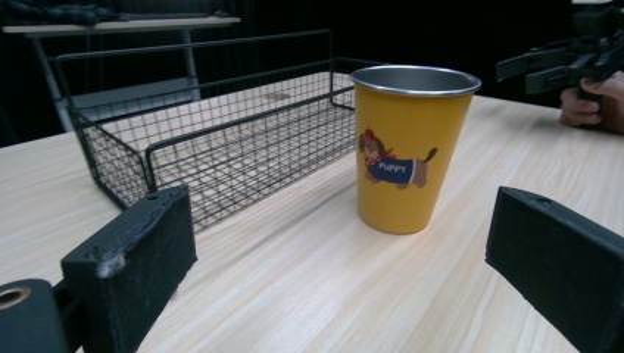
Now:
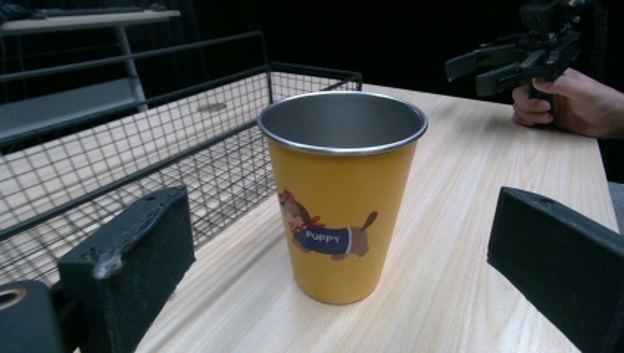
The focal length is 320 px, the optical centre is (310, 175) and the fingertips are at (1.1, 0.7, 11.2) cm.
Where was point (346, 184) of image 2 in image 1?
[417, 120]
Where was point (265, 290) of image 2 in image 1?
[335, 221]
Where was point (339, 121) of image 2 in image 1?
[411, 80]
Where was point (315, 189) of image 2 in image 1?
[393, 124]
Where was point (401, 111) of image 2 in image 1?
[457, 78]
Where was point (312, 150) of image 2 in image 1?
[393, 92]
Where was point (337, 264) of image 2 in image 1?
[400, 193]
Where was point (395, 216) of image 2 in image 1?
[450, 158]
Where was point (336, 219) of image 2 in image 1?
[405, 151]
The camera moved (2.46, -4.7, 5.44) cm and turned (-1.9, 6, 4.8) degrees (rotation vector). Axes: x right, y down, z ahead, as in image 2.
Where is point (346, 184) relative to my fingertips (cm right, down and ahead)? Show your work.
Same point in image 1: (417, 120)
Lens distortion: small
Without the rotation = (417, 120) rotated by (1.9, -6, -4.8) degrees = (376, 103)
Disparity in y = 103 - 184 = -81 px
Pixels from centre = 103 - 175 = -72 px
Depth = (focal length · move down - pixels from centre · move ahead) / disparity = (320 · (-4.7) - (-72) · 5.44) / (-81) = (-1504 - (-391.68)) / (-81) = -1112.32 / (-81) = 13.7 cm
Right of the camera = (x - centre x) · depth / focal length = (346 - 310) · 13.7 / 320 = 1.5 cm
Down from the camera = (y - centre y) · depth / focal length = (184 - 175) · 13.7 / 320 = 0.4 cm
Offset = (right, down, depth) - fingertips = (1.5, 0.4, 13.7) - (1.1, 0.7, 11.2) = (0.4, -0.3, 2.5) cm
Between the fingers? no
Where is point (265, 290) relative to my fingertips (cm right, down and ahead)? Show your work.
Same point in image 1: (335, 221)
Lens distortion: small
Without the rotation = (335, 221) rotated by (1.9, -6, -4.8) degrees = (305, 209)
Disparity in y = 209 - 290 = -81 px
Pixels from centre = 209 - 175 = 34 px
Depth = (focal length · move down - pixels from centre · move ahead) / disparity = (320 · (-4.7) - 34 · 5.44) / (-81) = (-1504 - 184.96) / (-81) = -1688.96 / (-81) = 20.9 cm
Right of the camera = (x - centre x) · depth / focal length = (265 - 310) · 20.9 / 320 = -2.9 cm
Down from the camera = (y - centre y) · depth / focal length = (290 - 175) · 20.9 / 320 = 7.5 cm
Offset = (right, down, depth) - fingertips = (-2.9, 7.5, 20.9) - (1.1, 0.7, 11.2) = (-4.0, 6.8, 9.7) cm
Between the fingers? no
